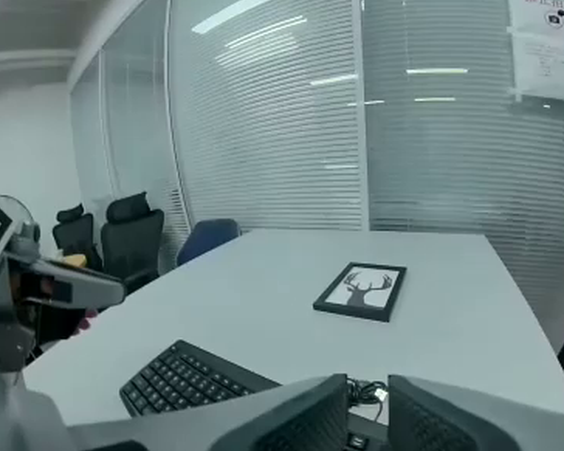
(1) Camera distance of the spot at 434,68?
A: 31.3 cm
B: 59.5 cm
C: 113.3 cm
Solution: B: 59.5 cm
(2) Camera distance of the spot at 414,414?
A: 6.3 cm
B: 13.3 cm
Solution: A: 6.3 cm
(3) Camera distance of the spot at 163,161?
A: 151.6 cm
B: 101.0 cm
Solution: A: 151.6 cm
(4) Camera distance of the spot at 414,59?
A: 14.8 cm
B: 62.6 cm
C: 30.4 cm
Solution: B: 62.6 cm
(5) Camera distance of the spot at 380,422?
A: 54.5 cm
B: 31.2 cm
C: 10.2 cm
D: 17.9 cm
Solution: D: 17.9 cm
(6) Camera distance of the spot at 236,208?
A: 194.1 cm
B: 123.3 cm
C: 305.7 cm
Solution: B: 123.3 cm
(7) Tell me the distance between the camera and the spot at 298,78.
A: 87.8 cm
B: 344.5 cm
C: 173.9 cm
Solution: A: 87.8 cm
